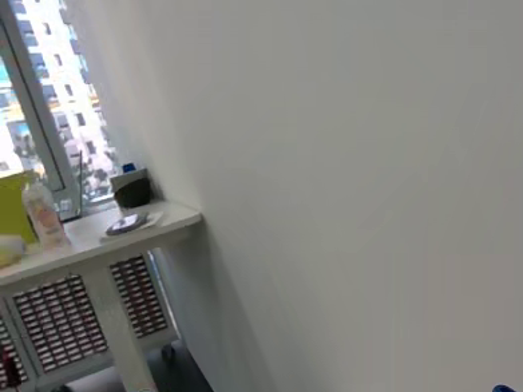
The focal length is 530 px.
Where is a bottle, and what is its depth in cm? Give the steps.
Position in the image: (39, 202)
Edges: (30, 184), (57, 245)
Apparent size = sqrt((57 - 30)**2 + (245 - 184)**2) = 67 px
Real size ~ 17.6 cm
Depth = focal length * real size / apparent size = 530 * 17.6 / 67 = 139.2 cm
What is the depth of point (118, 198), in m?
1.963
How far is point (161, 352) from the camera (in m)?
3.404
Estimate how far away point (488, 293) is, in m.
0.440
